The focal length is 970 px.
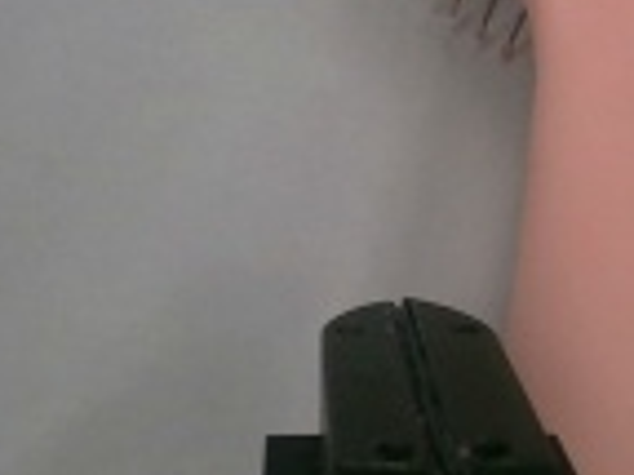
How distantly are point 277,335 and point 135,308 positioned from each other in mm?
20

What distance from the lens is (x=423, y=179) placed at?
14.1cm

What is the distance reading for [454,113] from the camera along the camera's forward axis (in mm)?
146

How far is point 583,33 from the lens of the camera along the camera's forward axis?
110 millimetres

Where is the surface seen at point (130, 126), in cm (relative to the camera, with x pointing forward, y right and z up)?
(14.3, -2.7, 1.6)

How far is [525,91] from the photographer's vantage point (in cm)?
14.8

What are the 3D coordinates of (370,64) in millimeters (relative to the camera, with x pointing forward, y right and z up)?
(149, 8, 26)

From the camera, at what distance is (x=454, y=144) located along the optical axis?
14.4cm

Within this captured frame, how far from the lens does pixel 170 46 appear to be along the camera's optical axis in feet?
0.487

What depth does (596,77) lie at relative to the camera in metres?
0.107

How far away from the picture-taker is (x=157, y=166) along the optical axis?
140 millimetres

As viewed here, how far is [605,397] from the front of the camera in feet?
0.305

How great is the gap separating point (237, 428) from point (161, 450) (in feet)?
0.033

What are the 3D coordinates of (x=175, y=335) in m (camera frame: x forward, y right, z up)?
(0.130, -0.019, -0.013)

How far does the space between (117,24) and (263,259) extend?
1.76 inches

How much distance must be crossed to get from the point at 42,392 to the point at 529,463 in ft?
0.243

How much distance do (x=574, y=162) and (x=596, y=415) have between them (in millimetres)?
27
